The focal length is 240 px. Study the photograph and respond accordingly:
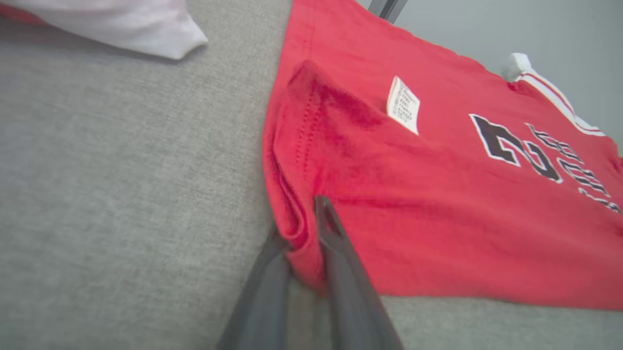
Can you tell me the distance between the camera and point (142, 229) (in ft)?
0.243

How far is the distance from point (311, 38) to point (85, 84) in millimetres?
123

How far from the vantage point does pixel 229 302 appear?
0.074m

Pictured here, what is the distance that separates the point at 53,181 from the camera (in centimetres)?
7.2

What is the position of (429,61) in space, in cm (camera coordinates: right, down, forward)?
(10.6, -11.2, 21.0)

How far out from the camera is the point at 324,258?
0.239 feet

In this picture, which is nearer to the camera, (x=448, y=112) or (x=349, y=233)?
(x=349, y=233)

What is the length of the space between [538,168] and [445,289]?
13.5 cm

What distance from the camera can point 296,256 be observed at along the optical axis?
0.241 ft

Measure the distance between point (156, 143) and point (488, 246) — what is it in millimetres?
147

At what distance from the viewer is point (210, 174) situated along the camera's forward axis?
8.9cm

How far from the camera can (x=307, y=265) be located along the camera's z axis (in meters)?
0.075

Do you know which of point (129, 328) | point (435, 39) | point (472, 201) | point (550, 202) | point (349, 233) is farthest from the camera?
point (435, 39)

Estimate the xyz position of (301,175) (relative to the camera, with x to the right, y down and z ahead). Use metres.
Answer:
(-0.004, -0.004, 0.095)

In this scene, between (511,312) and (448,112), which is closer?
(511,312)

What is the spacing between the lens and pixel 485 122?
173 mm

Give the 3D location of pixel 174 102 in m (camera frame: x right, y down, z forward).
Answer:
(-0.057, -0.035, 0.098)

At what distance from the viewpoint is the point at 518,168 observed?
0.150 metres

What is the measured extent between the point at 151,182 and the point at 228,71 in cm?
6.7

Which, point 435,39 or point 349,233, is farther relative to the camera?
point 435,39

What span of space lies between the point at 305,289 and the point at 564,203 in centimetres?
17.8

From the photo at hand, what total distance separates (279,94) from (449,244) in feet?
0.341

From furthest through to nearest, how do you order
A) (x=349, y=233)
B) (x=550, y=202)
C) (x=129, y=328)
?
(x=550, y=202), (x=349, y=233), (x=129, y=328)
